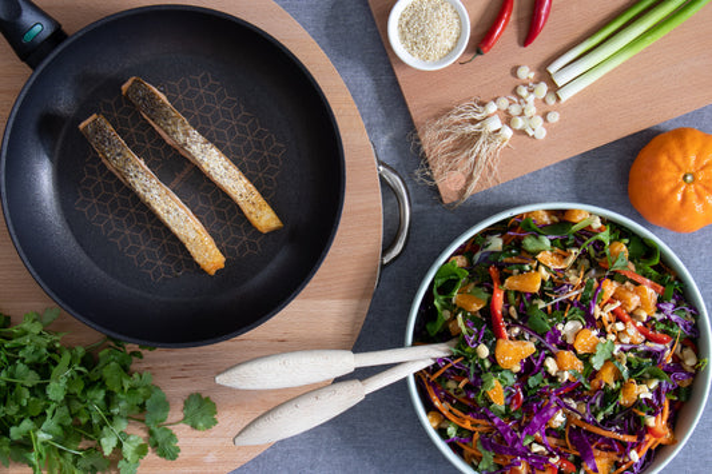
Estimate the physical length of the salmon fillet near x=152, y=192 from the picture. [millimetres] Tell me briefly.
About 171 mm.

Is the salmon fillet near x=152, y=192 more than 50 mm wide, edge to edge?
no

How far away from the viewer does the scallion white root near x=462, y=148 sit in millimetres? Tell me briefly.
About 714 mm from the camera.

